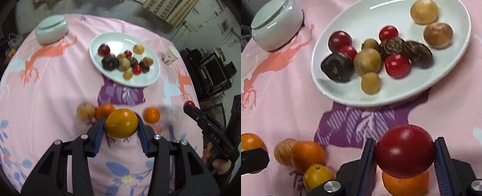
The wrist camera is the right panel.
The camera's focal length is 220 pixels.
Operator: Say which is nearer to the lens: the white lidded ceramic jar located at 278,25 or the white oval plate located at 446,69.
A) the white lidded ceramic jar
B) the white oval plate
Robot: B) the white oval plate
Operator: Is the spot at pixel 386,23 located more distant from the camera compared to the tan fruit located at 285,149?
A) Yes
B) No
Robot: A) Yes
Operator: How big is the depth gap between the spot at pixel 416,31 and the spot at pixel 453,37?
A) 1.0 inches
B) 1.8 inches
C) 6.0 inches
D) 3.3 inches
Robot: B) 1.8 inches
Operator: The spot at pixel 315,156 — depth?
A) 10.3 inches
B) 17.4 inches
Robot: A) 10.3 inches
